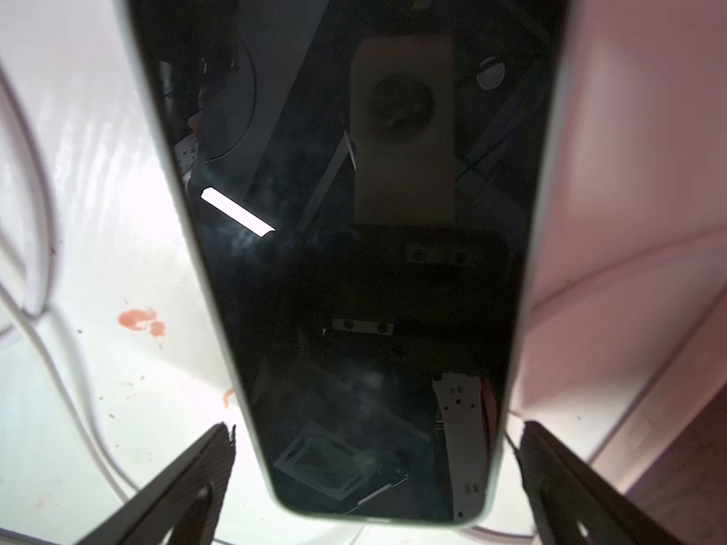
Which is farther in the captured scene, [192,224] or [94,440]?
[94,440]

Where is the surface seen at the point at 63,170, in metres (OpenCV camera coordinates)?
(-0.069, -0.022, 0.071)

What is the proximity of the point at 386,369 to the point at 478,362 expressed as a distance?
0.075 feet

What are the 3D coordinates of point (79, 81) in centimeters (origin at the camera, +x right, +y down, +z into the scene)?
(-5.8, -3.6, 6.3)

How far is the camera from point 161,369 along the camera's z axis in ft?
0.327

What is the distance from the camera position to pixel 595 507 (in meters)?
0.063

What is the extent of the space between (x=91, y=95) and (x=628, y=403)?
16.6 cm

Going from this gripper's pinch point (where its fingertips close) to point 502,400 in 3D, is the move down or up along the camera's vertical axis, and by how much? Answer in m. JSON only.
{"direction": "up", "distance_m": 0.018}

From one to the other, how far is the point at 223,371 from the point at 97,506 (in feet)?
0.354

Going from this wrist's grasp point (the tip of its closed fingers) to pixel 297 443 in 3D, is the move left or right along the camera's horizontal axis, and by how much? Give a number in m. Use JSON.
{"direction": "left", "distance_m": 0.023}

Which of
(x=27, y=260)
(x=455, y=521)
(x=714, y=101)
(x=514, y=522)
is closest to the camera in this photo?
(x=714, y=101)

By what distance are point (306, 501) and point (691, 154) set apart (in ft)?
0.460

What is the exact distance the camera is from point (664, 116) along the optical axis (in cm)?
6.1

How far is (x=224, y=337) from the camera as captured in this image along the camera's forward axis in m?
0.078

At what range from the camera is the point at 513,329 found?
0.070 m

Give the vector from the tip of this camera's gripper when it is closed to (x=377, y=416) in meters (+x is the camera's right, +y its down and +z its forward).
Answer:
(0.001, -0.011, -0.010)

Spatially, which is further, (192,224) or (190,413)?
(190,413)

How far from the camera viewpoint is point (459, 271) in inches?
2.54

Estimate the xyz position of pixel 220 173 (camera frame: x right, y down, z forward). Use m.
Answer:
(-0.027, -0.018, 0.059)

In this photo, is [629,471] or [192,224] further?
[629,471]

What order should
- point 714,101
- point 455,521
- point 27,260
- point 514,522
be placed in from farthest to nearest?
1. point 514,522
2. point 455,521
3. point 27,260
4. point 714,101

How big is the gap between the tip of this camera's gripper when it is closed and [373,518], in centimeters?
3.3

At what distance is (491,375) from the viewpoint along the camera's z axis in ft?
0.250

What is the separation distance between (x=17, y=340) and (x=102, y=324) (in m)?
0.030

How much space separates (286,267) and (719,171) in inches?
3.88

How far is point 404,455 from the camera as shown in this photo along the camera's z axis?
9.3 cm

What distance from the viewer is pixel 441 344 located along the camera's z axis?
0.073 meters
